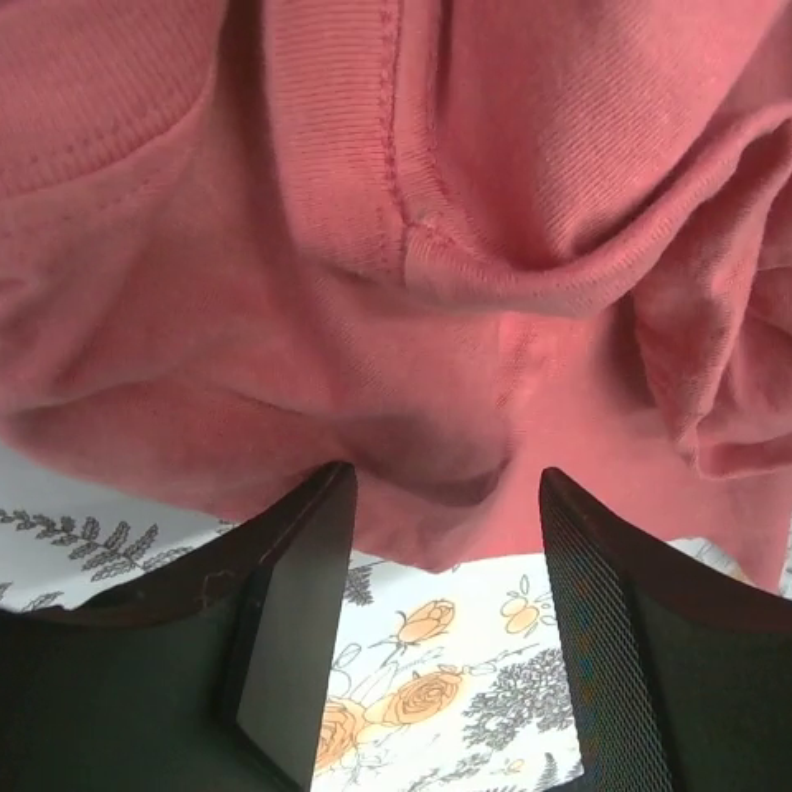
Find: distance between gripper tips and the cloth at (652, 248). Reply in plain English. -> The distance separating the cloth at (652, 248) from the fingertips is 77 millimeters.
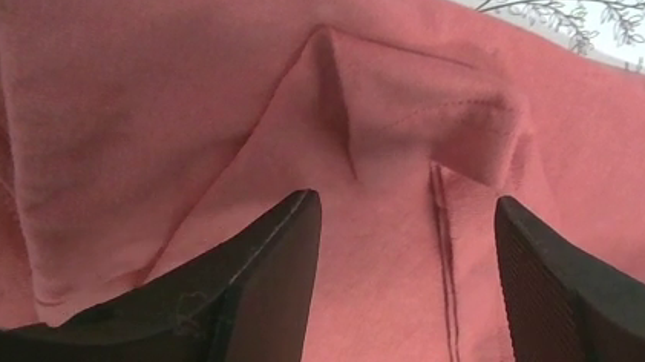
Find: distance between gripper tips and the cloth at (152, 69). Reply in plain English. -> The distance separating the cloth at (152, 69) from the fingertips is 66 millimeters.
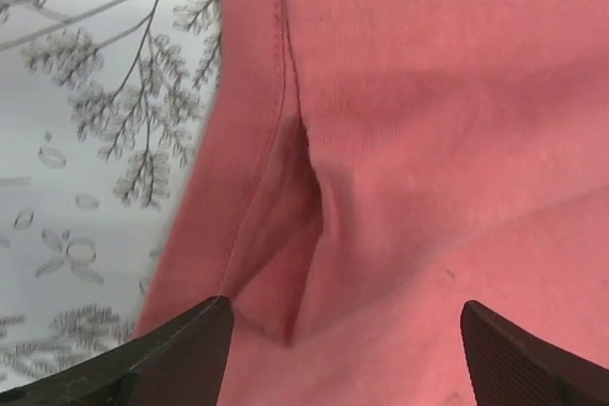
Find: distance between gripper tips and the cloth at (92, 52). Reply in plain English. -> The distance separating the cloth at (92, 52) from the fingertips is 102 millimeters.
